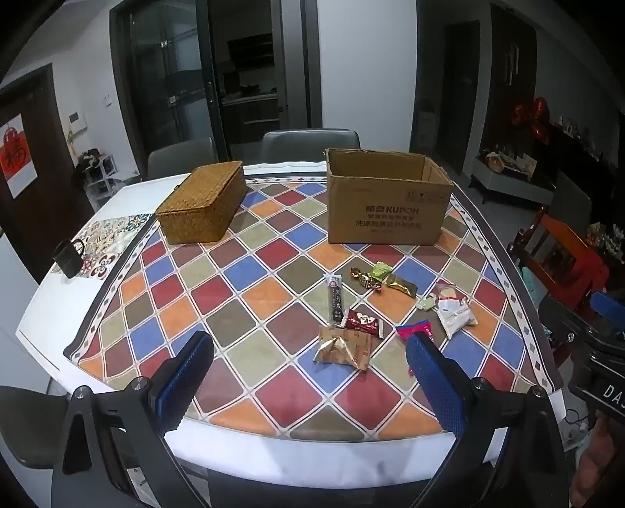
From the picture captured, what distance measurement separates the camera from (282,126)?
62.25 inches

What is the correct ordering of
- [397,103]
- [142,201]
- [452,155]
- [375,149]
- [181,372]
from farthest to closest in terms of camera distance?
[452,155] → [375,149] → [397,103] → [142,201] → [181,372]

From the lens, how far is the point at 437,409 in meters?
0.070

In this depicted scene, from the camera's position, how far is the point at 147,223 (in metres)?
0.592

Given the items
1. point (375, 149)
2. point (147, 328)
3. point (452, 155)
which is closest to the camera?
point (147, 328)

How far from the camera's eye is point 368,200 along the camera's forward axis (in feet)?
1.295

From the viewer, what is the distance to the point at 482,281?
38.7cm

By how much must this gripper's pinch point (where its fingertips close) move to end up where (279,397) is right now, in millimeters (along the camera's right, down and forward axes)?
(-38, 135, 145)

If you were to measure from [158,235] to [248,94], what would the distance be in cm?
344.9

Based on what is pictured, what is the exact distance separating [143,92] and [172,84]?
0.975 ft

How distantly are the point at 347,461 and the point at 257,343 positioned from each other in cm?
20.8

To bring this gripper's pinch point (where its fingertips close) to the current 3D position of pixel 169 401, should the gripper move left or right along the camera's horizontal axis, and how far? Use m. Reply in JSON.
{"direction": "left", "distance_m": 0.047}

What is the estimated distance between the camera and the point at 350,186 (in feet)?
1.238

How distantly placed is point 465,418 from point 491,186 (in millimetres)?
2571

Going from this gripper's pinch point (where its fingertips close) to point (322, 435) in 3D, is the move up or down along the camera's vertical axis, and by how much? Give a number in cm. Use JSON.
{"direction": "down", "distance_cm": 17.0}

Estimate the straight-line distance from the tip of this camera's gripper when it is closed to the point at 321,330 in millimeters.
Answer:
200

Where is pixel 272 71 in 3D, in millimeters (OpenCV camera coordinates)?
(-534, -2837, 2630)

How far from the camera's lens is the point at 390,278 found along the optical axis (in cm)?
39.7

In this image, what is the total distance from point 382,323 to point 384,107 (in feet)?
4.645

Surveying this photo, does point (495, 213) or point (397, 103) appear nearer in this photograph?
point (397, 103)

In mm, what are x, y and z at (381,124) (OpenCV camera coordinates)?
(456, -897, 1293)

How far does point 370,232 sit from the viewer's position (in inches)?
17.62

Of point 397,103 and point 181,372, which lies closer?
point 181,372

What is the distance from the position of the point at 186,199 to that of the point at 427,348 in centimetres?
53.8

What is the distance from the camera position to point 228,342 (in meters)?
0.334

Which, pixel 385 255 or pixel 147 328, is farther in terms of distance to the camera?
pixel 385 255

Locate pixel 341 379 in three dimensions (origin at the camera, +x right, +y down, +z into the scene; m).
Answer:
(0.043, 0.150, 0.291)
